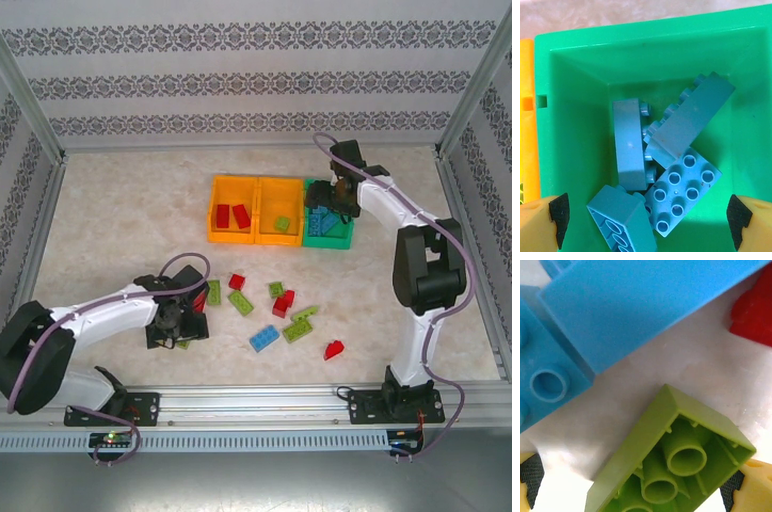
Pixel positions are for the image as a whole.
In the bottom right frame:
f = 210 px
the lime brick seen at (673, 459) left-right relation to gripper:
right
